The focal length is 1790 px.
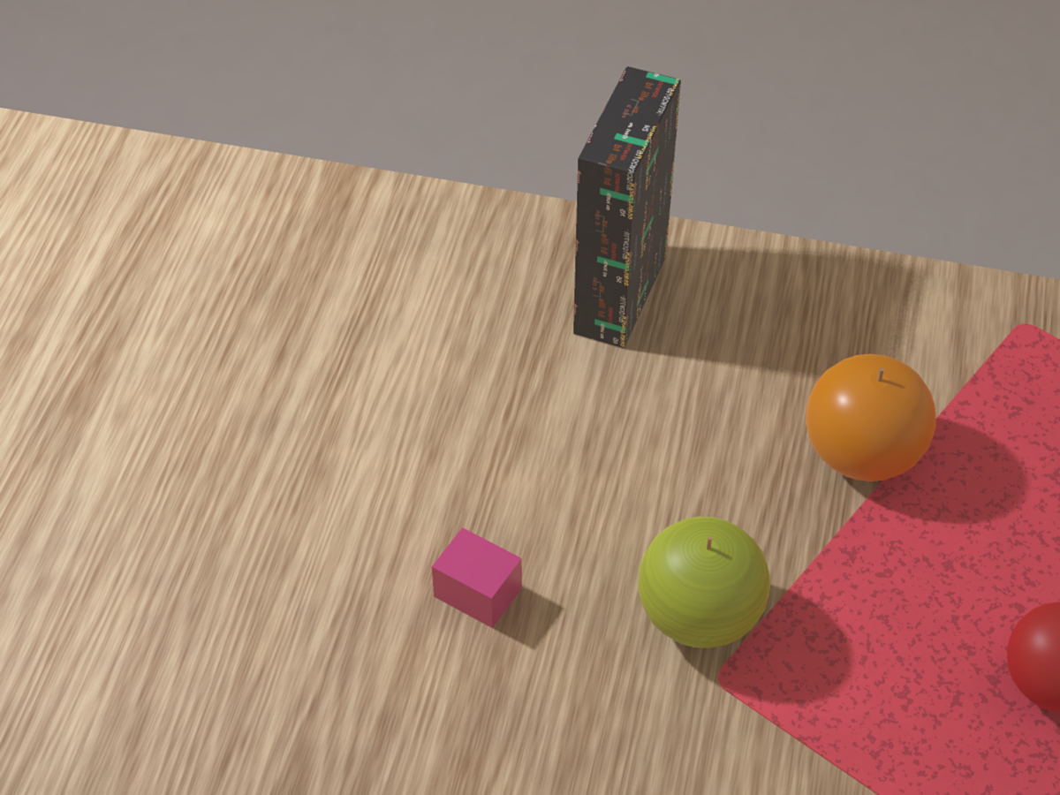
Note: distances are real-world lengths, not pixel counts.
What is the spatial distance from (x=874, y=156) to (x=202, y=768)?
1839 mm

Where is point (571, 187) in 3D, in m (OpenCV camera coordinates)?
(0.059, -0.303, 2.579)

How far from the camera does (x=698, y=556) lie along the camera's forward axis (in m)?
1.01

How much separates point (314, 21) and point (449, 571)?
1.91 metres

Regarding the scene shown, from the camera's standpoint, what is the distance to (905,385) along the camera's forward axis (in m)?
1.09

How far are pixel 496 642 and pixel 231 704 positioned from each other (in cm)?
15.9

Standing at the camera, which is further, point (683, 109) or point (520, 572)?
point (683, 109)

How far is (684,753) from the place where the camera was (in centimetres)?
101.6

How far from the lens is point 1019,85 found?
271.7 cm

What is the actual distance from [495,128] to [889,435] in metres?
1.65

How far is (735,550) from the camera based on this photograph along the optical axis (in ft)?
3.34

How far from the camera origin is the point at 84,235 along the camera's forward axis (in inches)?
50.15

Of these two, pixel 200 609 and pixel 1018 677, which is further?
pixel 200 609

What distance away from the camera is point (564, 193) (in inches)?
101.27

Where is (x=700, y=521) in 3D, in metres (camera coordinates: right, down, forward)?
(0.099, 0.072, 1.036)

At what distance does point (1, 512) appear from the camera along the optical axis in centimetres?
112.2

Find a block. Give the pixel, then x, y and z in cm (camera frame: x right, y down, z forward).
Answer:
(477, 577), at (-3.1, 10.6, 105.2)
